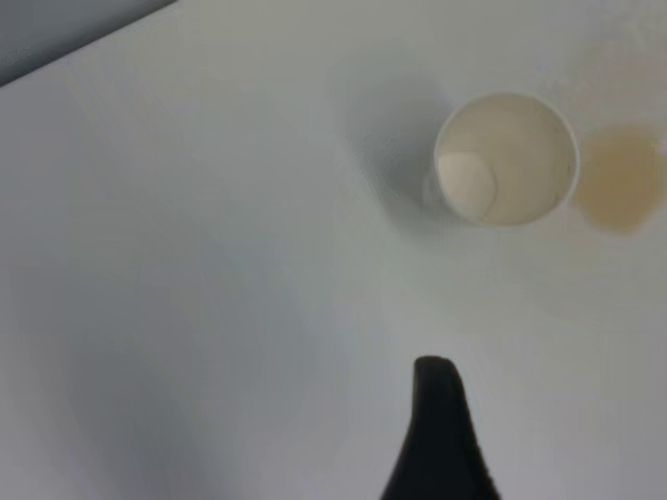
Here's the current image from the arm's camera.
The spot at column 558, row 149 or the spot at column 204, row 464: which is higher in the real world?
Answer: spot at column 558, row 149
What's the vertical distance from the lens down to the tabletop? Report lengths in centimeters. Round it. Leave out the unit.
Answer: 51
